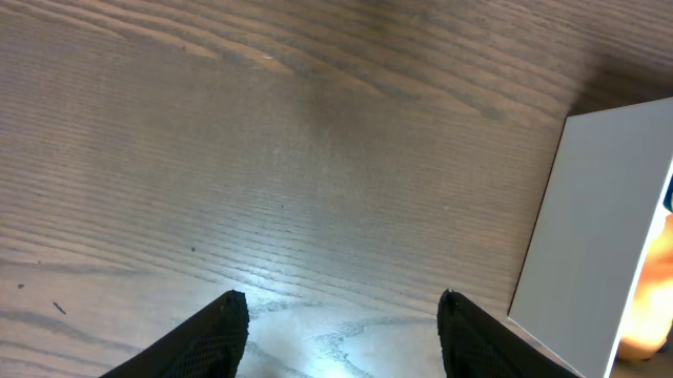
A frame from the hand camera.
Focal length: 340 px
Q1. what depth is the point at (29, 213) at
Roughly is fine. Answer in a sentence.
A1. The camera sees the point at (29, 213) at a depth of 26 cm.

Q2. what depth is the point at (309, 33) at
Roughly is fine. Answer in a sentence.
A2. The camera sees the point at (309, 33) at a depth of 27 cm.

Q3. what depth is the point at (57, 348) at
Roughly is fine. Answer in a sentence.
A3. The camera sees the point at (57, 348) at a depth of 27 cm.

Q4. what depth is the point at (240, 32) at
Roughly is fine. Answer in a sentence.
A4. The camera sees the point at (240, 32) at a depth of 27 cm.

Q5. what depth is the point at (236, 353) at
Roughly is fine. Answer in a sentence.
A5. The camera sees the point at (236, 353) at a depth of 9 cm.

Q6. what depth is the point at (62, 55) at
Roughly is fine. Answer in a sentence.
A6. The camera sees the point at (62, 55) at a depth of 26 cm.

